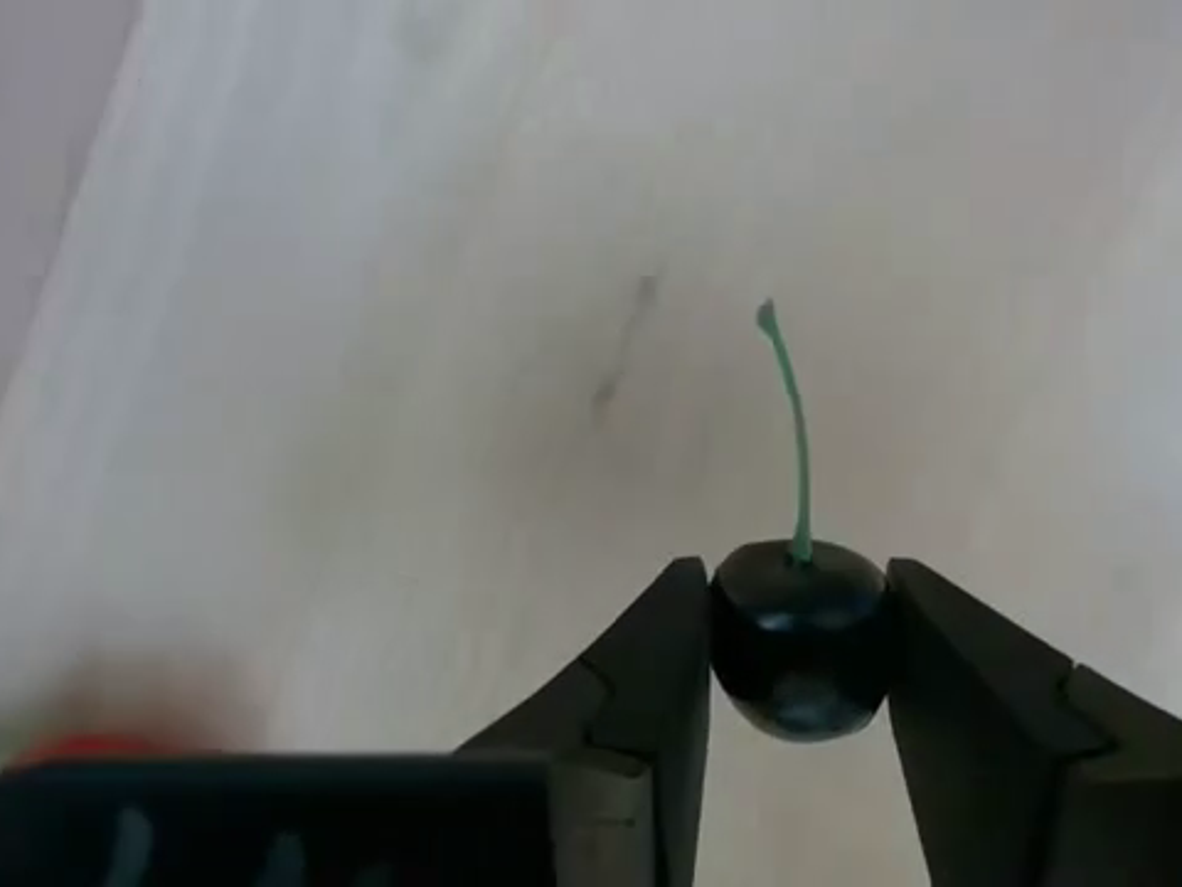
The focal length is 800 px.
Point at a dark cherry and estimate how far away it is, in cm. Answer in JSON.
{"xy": [801, 619], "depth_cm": 8.7}
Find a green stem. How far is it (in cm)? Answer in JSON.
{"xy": [769, 309], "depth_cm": 12.3}
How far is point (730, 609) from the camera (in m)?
0.09
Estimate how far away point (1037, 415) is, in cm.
13.5
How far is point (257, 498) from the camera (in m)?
0.12
